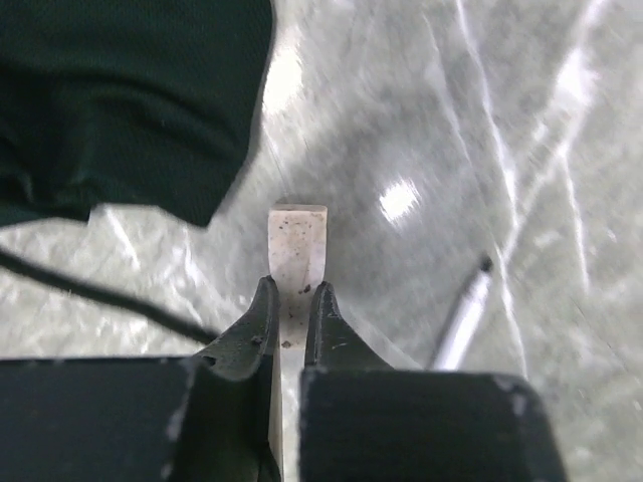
Operator: How far from the camera would you say the spot at pixel (x=189, y=84) is?
(1) 0.119 m (2) 0.055 m (3) 0.557 m (4) 0.258 m
Robot: (1) 0.119 m
Operator: What is the depth value of the spot at pixel (x=478, y=270)?
(1) 0.071 m (2) 0.033 m (3) 0.153 m
Robot: (3) 0.153 m
Operator: Identify whichever of the spot at pixel (x=149, y=213) and the spot at pixel (x=37, y=153) lies farther from the camera.
(1) the spot at pixel (x=37, y=153) (2) the spot at pixel (x=149, y=213)
Robot: (2) the spot at pixel (x=149, y=213)
Operator: If you stretched a string from the spot at pixel (x=503, y=199) straight to the spot at pixel (x=37, y=153), how long would it be?
(1) 0.027 m (2) 0.086 m (3) 0.154 m (4) 0.049 m
Robot: (3) 0.154 m
